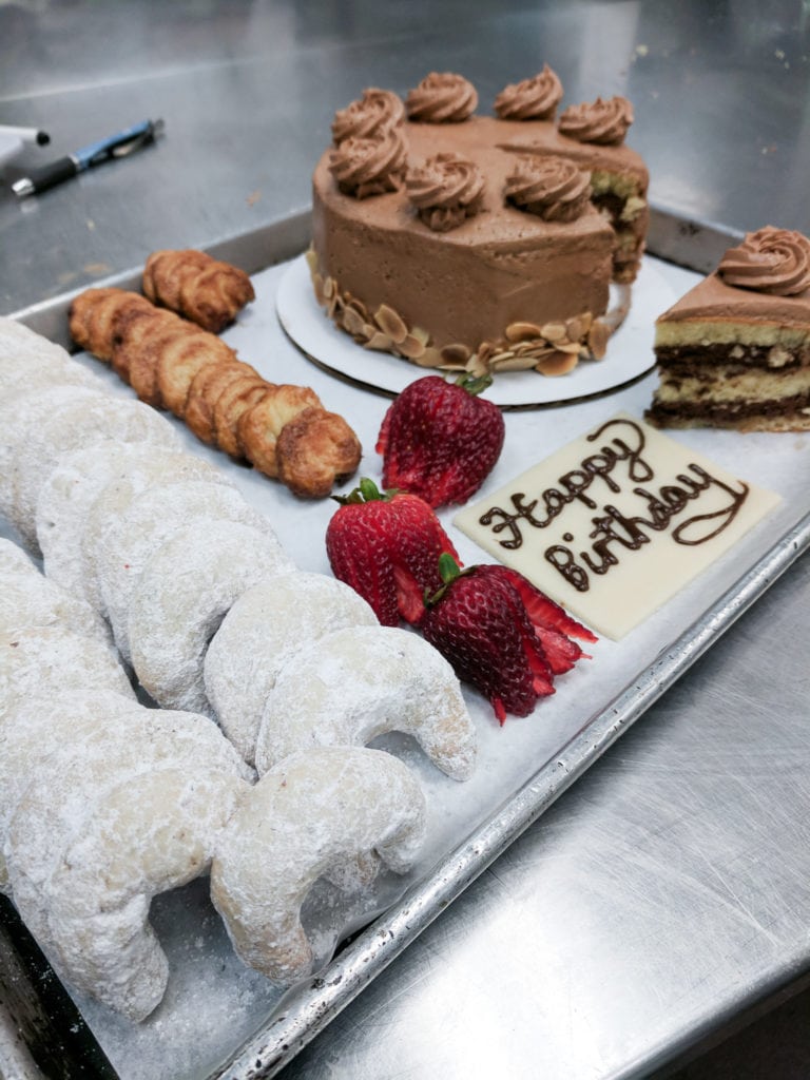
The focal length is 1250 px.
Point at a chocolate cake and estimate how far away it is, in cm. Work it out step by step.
Position in the image: (479, 225)
Opposite edges: (313, 228), (647, 215)
Span in pixels = sqrt((647 - 313)**2 + (228 - 215)**2) = 334 px
Actual span ~ 17.3 cm
Depth = focal length * actual span / span in pixels = 1250 * 17.3 / 334 = 64.7 cm
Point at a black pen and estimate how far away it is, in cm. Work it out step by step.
Position in the image: (89, 158)
Opposite edges: (14, 191), (162, 124)
Span in pixels = sqrt((162 - 14)**2 + (191 - 124)**2) = 162 px
Actual span ~ 11.5 cm
Depth = focal length * actual span / span in pixels = 1250 * 11.5 / 162 = 88.7 cm
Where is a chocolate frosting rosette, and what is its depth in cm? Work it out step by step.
Position in the image: (547, 188)
Opposite edges: (506, 177), (589, 197)
Span in pixels = sqrt((589 - 506)**2 + (197 - 177)**2) = 85 px
Actual span ~ 4.2 cm
Depth = focal length * actual span / span in pixels = 1250 * 4.2 / 85 = 61.8 cm
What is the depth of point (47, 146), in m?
0.915
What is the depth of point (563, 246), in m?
0.621
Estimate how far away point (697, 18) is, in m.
1.218
